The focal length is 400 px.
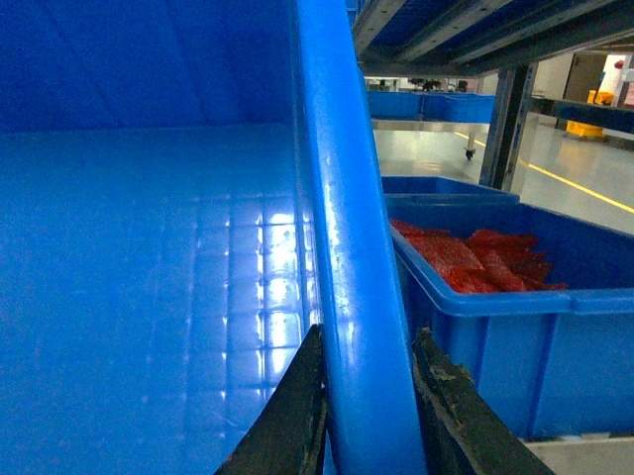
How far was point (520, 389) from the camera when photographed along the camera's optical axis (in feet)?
1.267

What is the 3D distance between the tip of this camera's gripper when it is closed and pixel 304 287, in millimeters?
154

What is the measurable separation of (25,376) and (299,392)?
0.223 meters

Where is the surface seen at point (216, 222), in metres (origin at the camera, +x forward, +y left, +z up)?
(0.261, 0.070, 0.016)

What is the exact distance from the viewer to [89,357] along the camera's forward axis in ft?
0.739

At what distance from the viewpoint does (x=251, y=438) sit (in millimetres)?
66

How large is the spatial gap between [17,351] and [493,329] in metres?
0.355

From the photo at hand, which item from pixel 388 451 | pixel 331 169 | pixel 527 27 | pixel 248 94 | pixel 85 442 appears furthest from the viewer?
pixel 527 27

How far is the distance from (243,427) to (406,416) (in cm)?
16.3

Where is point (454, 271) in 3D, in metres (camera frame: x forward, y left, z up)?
(0.632, -0.208, -0.041)

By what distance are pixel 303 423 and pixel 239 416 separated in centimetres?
16.6

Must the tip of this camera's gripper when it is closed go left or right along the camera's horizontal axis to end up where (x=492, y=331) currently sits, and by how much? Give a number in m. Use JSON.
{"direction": "right", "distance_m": 0.145}

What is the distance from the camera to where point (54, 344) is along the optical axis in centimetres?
22.8

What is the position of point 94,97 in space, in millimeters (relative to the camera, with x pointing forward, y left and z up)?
(272, 157, 102)

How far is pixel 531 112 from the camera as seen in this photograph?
1008 mm

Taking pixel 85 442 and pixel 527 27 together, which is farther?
pixel 527 27

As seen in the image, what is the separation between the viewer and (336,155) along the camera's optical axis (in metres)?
0.098

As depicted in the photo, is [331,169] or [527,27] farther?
[527,27]

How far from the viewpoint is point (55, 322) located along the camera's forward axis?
233mm

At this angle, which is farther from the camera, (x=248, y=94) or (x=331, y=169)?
(x=248, y=94)

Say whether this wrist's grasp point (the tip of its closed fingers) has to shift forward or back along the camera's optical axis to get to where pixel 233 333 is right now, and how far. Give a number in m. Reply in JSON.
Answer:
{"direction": "forward", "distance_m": 0.132}

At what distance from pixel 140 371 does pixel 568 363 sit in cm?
37.4

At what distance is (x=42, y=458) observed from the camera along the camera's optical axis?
0.200 meters

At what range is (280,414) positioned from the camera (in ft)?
0.227

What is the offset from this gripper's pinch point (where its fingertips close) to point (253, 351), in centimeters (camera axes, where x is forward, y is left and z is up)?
(12.8, 5.0, -3.9)

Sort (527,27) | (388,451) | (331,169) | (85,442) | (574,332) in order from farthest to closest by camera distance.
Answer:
(527,27)
(574,332)
(85,442)
(331,169)
(388,451)

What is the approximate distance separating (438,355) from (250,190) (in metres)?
0.212
